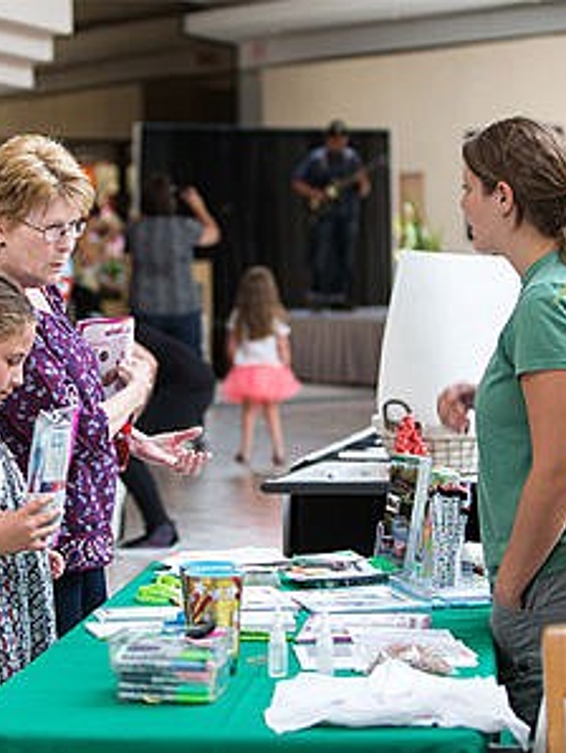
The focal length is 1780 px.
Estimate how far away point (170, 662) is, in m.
2.518
